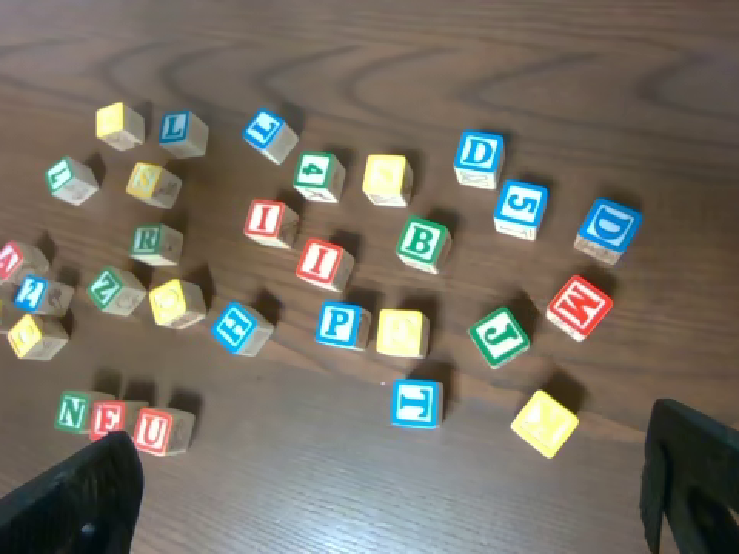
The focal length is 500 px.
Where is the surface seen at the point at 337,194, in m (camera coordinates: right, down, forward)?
(-0.026, -0.067, 0.410)

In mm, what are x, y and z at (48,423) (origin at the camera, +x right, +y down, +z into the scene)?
(-289, 133, 451)

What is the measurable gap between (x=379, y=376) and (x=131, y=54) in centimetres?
43.4

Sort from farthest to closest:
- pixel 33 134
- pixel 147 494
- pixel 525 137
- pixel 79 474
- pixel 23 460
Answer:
pixel 33 134 → pixel 23 460 → pixel 147 494 → pixel 525 137 → pixel 79 474

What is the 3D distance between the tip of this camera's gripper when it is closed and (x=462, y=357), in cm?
27.2

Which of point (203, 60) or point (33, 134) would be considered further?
point (33, 134)

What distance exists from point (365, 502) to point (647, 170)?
1.018ft

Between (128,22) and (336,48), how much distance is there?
25.7 centimetres

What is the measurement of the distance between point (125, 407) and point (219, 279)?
0.412 ft

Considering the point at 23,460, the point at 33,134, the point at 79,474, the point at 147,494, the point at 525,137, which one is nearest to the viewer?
the point at 79,474

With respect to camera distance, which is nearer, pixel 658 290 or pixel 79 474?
pixel 79 474

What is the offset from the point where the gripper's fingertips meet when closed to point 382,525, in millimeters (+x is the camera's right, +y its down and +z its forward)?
(8, 139, 253)

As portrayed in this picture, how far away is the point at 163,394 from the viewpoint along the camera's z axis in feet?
1.386

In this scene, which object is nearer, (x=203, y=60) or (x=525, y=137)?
(x=525, y=137)

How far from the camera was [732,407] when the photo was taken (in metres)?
0.304

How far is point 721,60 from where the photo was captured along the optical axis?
353 millimetres

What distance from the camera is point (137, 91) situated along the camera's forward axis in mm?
514

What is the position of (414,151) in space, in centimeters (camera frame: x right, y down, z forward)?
(3.7, -10.2, 40.7)

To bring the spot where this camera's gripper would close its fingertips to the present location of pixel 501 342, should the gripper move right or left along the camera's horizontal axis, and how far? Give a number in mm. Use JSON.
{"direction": "right", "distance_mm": 85}

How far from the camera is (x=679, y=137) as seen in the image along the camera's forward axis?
34.9 centimetres

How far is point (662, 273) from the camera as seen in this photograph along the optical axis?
1.091 feet

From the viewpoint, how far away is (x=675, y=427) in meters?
0.084

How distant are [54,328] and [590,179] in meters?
0.474

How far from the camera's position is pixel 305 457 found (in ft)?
1.230

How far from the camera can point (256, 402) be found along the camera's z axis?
1.301 feet

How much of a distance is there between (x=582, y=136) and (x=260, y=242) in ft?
0.872

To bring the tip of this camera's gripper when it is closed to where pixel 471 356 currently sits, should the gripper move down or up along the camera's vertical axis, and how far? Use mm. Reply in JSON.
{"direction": "down", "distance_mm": 22}
